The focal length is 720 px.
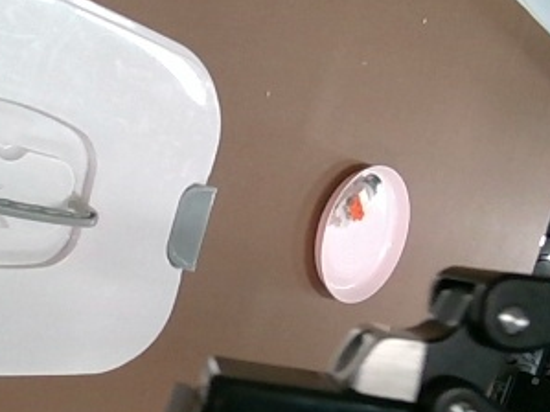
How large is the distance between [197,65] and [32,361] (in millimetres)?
228

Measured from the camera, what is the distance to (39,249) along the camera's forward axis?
1.432 ft

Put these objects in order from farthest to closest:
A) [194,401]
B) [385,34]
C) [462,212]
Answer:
[462,212], [385,34], [194,401]

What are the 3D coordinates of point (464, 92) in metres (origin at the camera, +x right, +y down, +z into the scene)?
(0.272, -0.161, 1.059)

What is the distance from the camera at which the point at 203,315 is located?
771 mm

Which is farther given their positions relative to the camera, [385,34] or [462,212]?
[462,212]

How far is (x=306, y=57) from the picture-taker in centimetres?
79.8

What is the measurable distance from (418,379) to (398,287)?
937 millimetres

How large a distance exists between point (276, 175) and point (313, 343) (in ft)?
0.827

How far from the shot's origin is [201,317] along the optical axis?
2.523 feet

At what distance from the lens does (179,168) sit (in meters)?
0.501

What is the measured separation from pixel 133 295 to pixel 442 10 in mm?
653

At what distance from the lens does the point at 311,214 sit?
86.7 centimetres

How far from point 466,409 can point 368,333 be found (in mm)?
24

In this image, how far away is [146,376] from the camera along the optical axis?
2.389 feet

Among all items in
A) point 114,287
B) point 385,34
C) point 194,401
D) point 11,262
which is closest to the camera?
point 194,401

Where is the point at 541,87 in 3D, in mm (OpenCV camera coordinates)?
(448, -197, 1238)

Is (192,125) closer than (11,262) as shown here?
No

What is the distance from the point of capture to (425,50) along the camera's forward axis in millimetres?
963

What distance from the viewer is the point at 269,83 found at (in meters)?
0.767

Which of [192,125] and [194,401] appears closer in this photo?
[194,401]

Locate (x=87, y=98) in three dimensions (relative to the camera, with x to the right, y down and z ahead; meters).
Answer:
(-0.116, -0.065, 0.440)

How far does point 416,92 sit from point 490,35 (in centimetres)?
19.1
